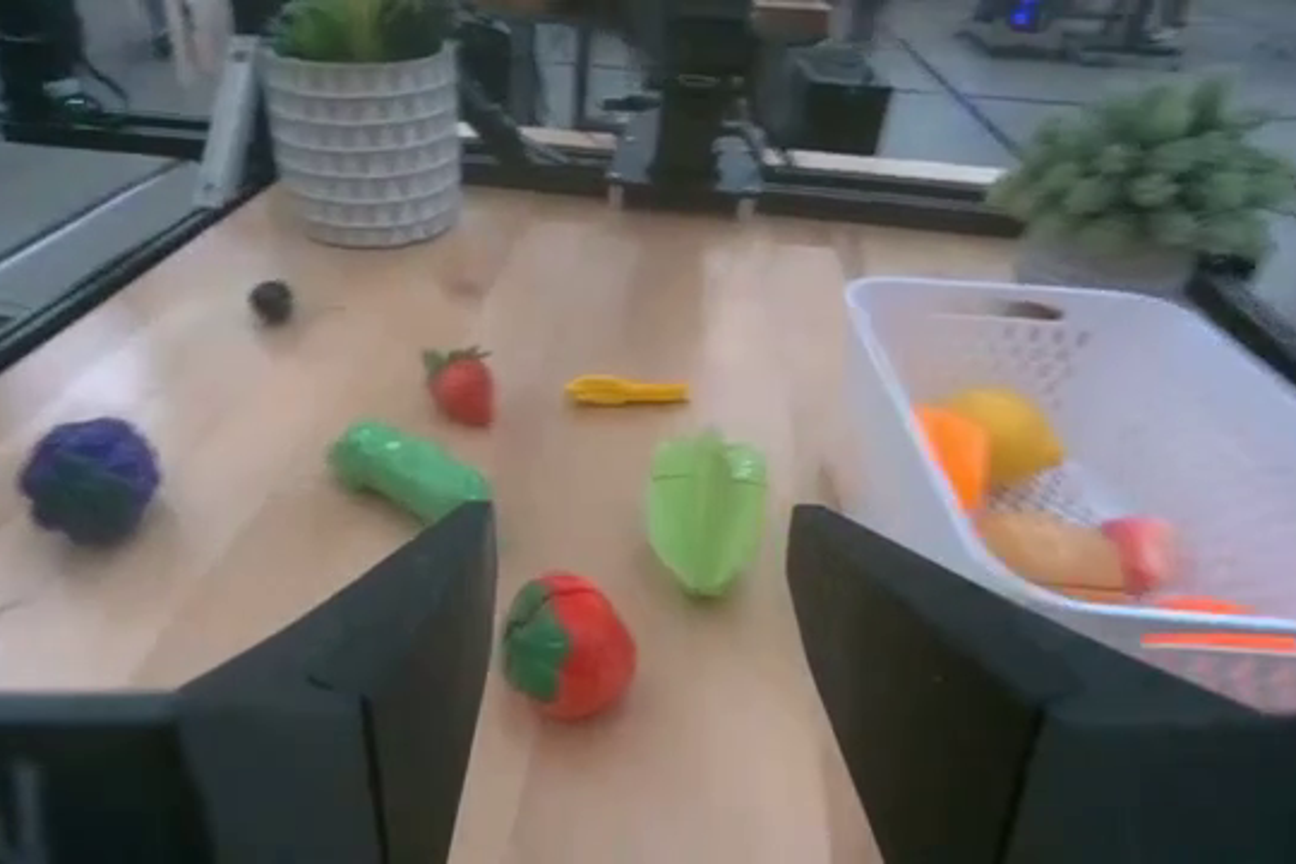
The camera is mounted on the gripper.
### If I exchange the positions of the lemon and the red toy strawberry at (459,382), which way does the red toy strawberry at (459,382) travel in this photo, left or right?
right

### With the camera turning rightward, would whatever is at the centre of the current view leave the shot later or earlier than the lemon?
earlier

